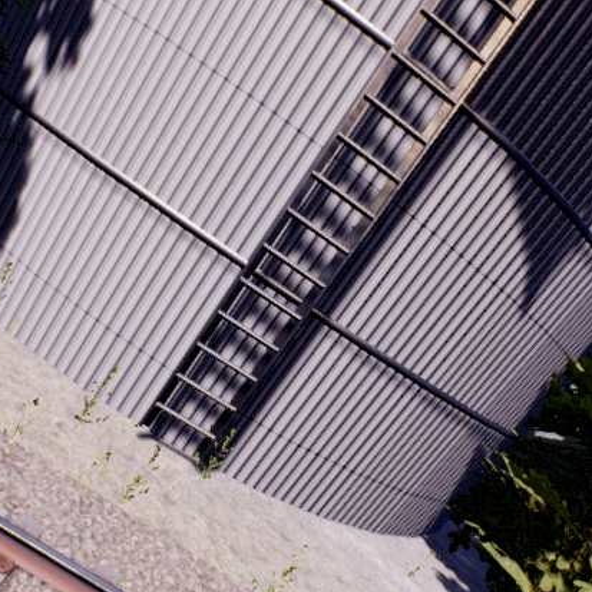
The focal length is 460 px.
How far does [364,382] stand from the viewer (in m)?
6.81

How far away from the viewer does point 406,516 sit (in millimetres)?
8505

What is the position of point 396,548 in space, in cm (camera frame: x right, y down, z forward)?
(182, 465, 817)

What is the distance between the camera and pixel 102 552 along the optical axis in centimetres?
379

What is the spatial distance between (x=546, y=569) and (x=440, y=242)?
19.9 ft

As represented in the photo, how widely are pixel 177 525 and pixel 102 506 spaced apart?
957 millimetres

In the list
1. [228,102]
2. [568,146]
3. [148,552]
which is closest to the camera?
[148,552]

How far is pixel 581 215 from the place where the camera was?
706cm

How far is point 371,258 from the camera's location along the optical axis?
6.36m

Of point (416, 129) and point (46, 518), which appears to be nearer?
point (46, 518)

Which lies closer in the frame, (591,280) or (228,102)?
(228,102)

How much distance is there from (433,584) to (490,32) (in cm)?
834

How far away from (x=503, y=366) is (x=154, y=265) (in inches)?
225

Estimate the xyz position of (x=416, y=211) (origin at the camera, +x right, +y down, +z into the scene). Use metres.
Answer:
(1.54, -1.06, 6.33)

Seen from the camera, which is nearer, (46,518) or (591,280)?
(46,518)

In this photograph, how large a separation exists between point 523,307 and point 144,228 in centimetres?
572

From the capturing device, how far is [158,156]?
6.05 metres

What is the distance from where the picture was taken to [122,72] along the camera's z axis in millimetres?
6103

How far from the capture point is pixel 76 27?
629 cm

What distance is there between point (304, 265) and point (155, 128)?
2627mm

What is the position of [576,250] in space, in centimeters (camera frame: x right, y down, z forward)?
(410, -62, 732)

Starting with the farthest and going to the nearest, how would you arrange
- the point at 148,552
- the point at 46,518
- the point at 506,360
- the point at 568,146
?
the point at 506,360 > the point at 568,146 > the point at 148,552 > the point at 46,518

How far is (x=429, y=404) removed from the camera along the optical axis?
7.36 m
